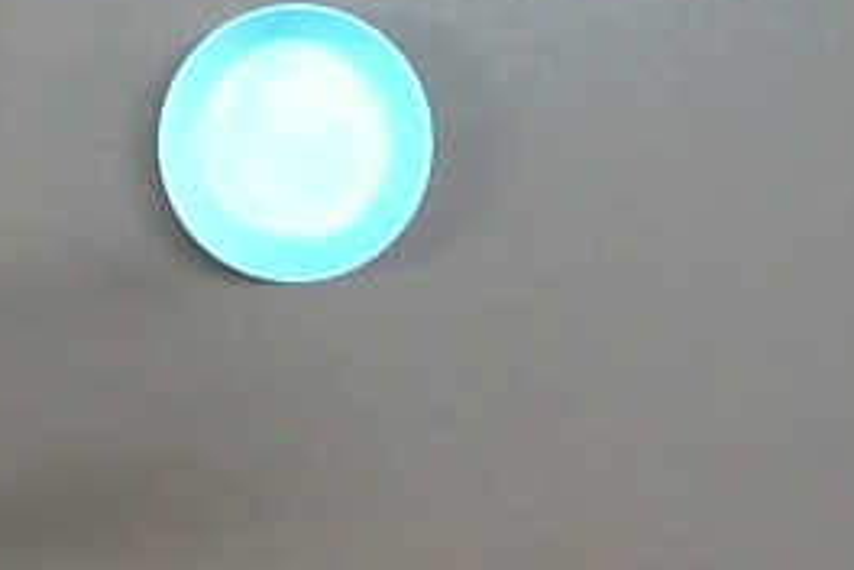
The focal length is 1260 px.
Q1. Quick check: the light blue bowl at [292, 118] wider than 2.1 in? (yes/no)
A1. Yes

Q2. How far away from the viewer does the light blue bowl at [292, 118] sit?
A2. 23.0 in

